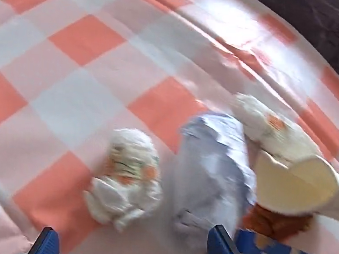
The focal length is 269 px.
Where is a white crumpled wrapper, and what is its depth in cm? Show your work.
Location: (126, 177)
Edge pixels: (109, 223), (151, 139)
Size in the image = √((151 − 109)² + (223 − 139)²) = 94 px
Actual size ≈ 5.7 cm
Distance = focal length × actual size ÷ size in the image = 269 × 5.7 ÷ 94 = 16.3 cm
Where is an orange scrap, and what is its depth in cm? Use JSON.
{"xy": [278, 222], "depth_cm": 16.8}
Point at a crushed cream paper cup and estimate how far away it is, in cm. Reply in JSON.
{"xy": [296, 177], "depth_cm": 15.2}
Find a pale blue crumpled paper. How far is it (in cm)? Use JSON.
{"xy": [211, 172], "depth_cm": 14.8}
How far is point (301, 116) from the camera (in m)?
0.223
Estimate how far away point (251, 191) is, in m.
0.141
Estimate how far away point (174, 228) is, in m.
0.180
